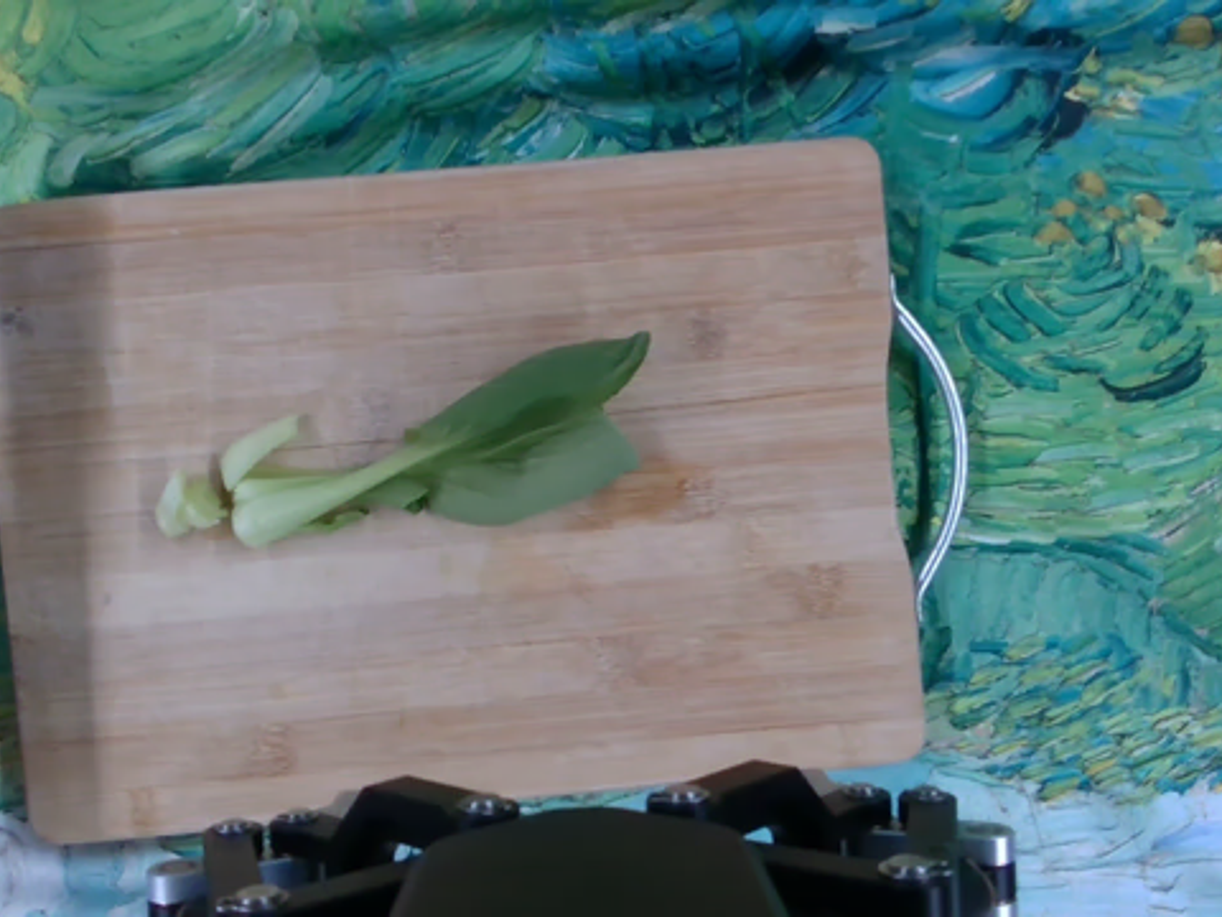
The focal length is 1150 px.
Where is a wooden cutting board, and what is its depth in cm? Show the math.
Position in the image: (647, 638)
Opposite edges: (0, 526), (890, 449)
Apparent size = √((890 - 0)² + (526 - 449)²) = 893 px
True size ≈ 33.5 cm
Distance from the camera = focal length · true size / apparent size = 1150 · 33.5 / 893 = 43.1 cm
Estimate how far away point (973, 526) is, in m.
0.455
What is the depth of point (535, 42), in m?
0.438
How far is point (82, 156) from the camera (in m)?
0.442
